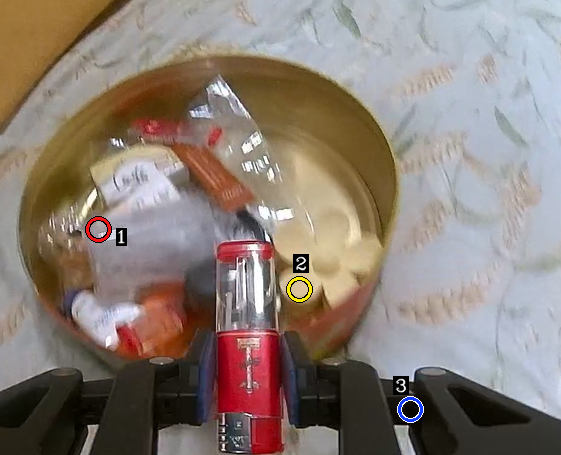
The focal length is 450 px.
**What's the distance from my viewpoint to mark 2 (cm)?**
28.7 centimeters

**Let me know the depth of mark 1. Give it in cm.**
28.9 centimeters

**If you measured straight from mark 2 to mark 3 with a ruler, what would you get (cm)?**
19.8 centimeters

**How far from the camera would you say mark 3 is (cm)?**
9.0 centimeters

